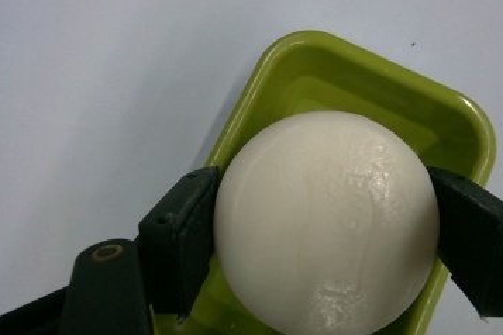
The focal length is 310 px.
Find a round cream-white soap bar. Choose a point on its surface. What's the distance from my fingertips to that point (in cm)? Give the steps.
Where the fingertips would meet: pixel (320, 187), depth ≈ 11.4 cm
Round cream-white soap bar: pixel (326, 225), depth ≈ 7.6 cm
Ahead = object depth - fingertip depth = 7.6 - 11.4 = -3.8 cm
Right of the fingertips ≈ -0.2 cm
Down from the fingertips ≈ 0.7 cm
Straight-line distance = √(ahead² + right² + down²) = √((-3.8)² + (-0.2)² + 0.7²) = 3.9 cm
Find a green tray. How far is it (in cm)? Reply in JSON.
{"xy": [316, 73], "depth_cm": 13.2}
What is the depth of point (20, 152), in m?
0.144
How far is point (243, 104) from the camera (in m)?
0.111
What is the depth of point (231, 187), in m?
0.081
